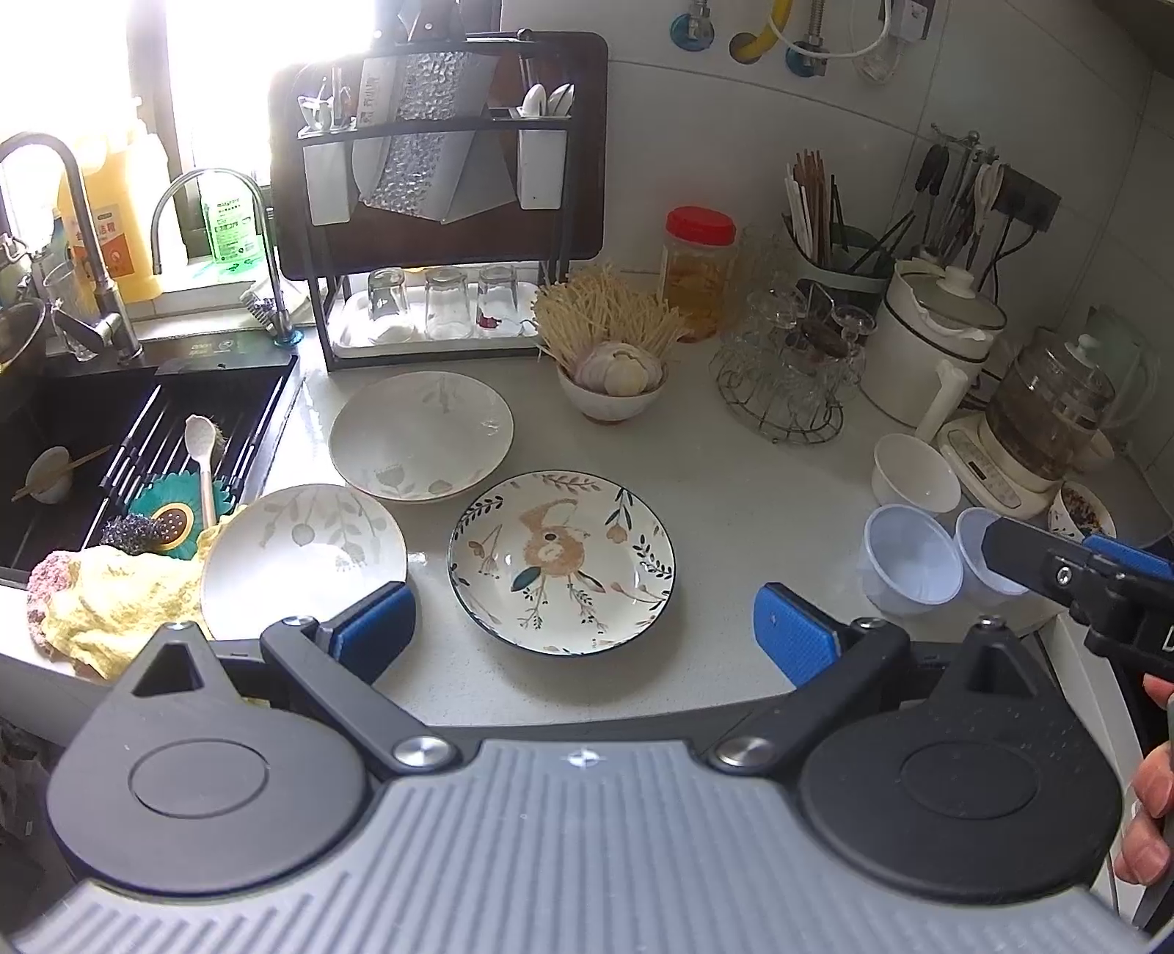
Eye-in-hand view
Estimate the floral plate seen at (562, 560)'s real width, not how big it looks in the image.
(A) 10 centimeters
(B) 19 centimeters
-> B
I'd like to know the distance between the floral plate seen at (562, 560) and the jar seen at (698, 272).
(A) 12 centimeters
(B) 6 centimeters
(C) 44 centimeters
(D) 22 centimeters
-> C
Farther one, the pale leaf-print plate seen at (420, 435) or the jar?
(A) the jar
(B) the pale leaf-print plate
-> A
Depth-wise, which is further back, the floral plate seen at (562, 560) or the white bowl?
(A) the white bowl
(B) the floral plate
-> A
